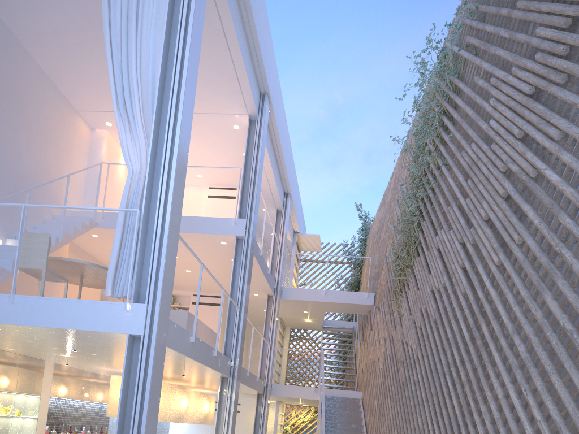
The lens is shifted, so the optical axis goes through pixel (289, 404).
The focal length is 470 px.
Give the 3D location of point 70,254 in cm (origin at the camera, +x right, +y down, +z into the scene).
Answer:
(-232, -159, 494)

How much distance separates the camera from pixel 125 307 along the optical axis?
7.93 ft

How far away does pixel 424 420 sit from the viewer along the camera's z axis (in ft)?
10.3

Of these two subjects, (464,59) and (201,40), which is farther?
(464,59)

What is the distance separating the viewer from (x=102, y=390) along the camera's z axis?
557 centimetres

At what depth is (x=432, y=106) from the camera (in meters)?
3.54

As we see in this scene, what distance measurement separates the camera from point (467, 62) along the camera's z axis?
3.20 meters

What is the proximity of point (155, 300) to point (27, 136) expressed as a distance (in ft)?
9.11

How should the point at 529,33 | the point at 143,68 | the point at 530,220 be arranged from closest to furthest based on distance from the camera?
the point at 530,220 → the point at 529,33 → the point at 143,68

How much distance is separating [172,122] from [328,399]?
13.2 feet

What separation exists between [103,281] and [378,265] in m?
3.98

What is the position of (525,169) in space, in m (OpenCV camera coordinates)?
(1.01, -1.01, 2.00)

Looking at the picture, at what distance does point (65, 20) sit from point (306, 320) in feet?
15.3

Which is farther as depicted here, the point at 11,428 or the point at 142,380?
the point at 11,428

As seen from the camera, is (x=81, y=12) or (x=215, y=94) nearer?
(x=81, y=12)

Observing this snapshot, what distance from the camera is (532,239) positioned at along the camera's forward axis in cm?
188

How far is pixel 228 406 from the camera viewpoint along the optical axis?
425 centimetres

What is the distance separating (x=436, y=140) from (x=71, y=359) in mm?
3501

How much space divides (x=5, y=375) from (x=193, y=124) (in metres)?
3.01

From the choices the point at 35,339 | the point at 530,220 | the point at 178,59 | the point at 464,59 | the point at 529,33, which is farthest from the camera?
the point at 464,59

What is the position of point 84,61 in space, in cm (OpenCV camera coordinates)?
(-173, -290, 394)

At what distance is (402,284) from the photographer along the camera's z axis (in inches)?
170

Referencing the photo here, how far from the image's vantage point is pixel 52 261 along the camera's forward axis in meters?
2.93
